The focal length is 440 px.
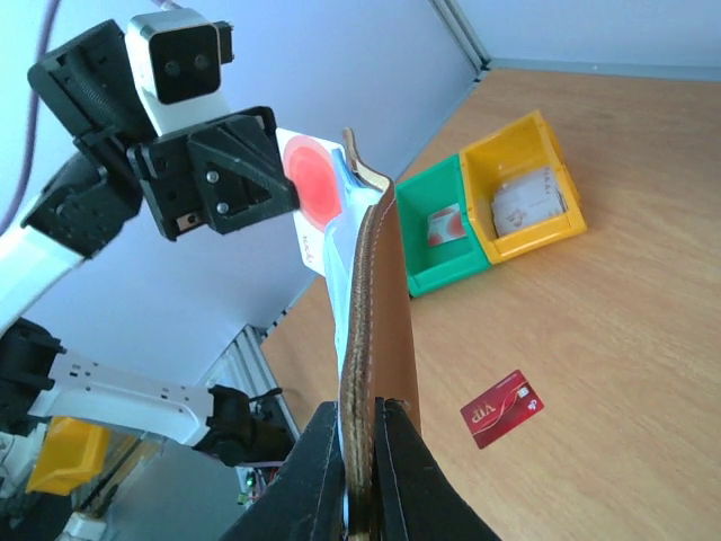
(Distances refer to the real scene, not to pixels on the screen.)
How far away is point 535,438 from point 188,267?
64.8 centimetres

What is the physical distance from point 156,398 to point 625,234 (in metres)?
0.59

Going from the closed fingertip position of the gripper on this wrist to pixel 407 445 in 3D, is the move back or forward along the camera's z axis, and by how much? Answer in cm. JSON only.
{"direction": "back", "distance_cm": 2.5}

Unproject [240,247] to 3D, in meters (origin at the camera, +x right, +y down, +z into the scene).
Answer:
(-0.225, -0.038, 0.856)

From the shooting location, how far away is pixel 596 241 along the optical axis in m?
0.52

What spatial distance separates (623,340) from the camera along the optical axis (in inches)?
17.50

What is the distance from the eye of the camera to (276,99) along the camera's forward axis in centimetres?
76.7

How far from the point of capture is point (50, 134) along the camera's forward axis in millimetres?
639

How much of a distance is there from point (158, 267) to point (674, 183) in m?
0.79

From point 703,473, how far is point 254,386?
2.154 ft

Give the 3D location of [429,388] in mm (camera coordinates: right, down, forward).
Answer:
(93, 155, 565)

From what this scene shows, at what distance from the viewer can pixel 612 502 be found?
0.38m

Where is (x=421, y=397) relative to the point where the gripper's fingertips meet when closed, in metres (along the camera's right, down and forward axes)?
(0.082, 0.132, 0.471)

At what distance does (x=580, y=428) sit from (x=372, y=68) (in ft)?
2.24

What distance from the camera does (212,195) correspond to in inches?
10.83

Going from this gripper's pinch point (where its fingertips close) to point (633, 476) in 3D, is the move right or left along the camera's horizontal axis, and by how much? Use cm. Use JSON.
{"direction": "right", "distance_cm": 24.1}

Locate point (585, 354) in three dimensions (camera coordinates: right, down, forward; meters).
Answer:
(0.240, 0.092, 0.463)

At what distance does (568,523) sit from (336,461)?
43.1 cm

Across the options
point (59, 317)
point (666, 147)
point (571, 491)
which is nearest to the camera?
point (571, 491)

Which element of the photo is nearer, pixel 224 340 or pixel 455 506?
pixel 455 506

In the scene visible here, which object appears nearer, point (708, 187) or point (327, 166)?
point (327, 166)

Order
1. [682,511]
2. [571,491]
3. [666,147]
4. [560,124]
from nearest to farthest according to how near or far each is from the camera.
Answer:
[682,511], [571,491], [666,147], [560,124]

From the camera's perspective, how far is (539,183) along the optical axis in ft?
1.94

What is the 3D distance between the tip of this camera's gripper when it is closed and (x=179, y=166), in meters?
0.22

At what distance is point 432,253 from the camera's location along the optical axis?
0.68 m

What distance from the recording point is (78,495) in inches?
40.69

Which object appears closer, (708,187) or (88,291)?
(708,187)
